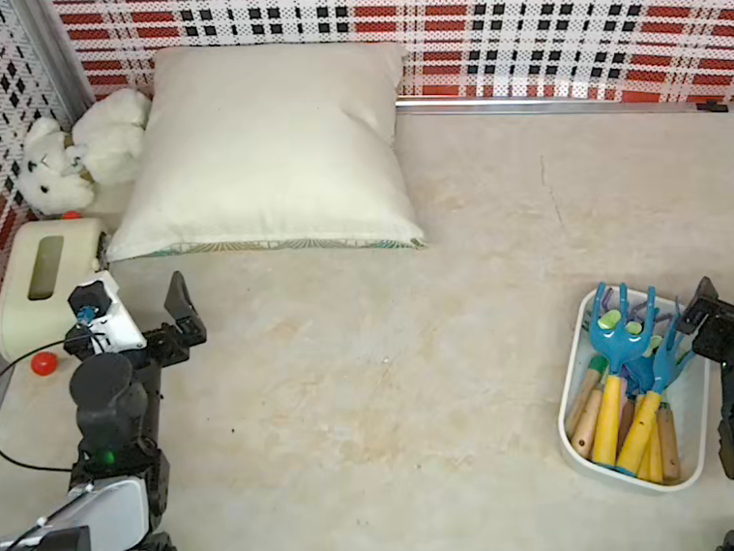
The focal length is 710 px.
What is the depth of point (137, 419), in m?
0.683
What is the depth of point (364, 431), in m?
0.880
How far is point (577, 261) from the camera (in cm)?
104.5
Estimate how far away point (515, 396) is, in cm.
90.9
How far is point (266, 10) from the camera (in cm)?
114.5
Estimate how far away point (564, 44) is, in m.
1.214
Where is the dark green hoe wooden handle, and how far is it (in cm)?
(672, 470), 83.2 cm
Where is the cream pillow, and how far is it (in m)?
(241, 149), 1.025 m
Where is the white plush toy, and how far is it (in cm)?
(63, 169), 105.0 cm
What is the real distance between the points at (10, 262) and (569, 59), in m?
0.924
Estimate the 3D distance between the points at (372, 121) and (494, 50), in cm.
29.6
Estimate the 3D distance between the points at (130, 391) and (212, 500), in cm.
25.9
